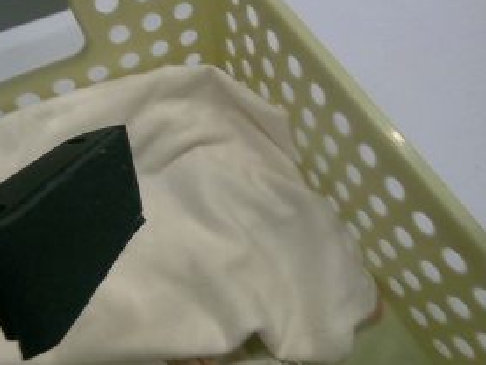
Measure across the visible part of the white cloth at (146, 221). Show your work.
Real size ~ 11.2 cm
Opposite edges: (130, 78), (163, 359)
Apparent size = sqrt((163 - 130)**2 + (359 - 78)**2) = 283 px
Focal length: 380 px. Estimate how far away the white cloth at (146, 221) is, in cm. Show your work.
Depth = focal length * real size / apparent size = 380 * 11.2 / 283 = 15.0 cm
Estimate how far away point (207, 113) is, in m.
0.175
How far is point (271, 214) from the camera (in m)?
0.167
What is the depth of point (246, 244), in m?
0.154
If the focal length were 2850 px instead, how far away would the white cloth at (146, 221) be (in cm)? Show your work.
Depth = focal length * real size / apparent size = 2850 * 11.2 / 283 = 112.8 cm
